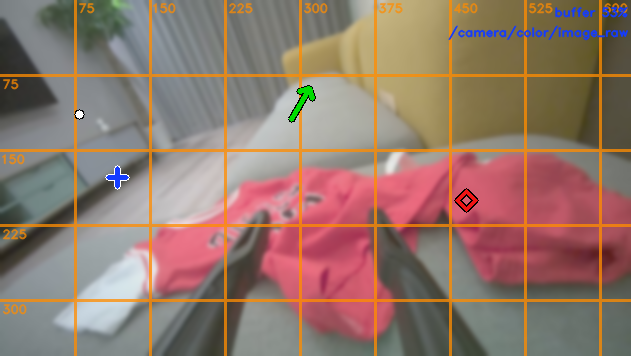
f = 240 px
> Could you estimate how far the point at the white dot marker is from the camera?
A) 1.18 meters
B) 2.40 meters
B
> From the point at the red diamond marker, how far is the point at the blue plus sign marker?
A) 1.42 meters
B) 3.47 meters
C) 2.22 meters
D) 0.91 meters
B
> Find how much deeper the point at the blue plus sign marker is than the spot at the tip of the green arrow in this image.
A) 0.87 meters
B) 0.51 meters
A
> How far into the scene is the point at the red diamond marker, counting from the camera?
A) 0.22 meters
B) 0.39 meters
A
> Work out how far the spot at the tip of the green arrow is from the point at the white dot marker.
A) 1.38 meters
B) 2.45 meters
B
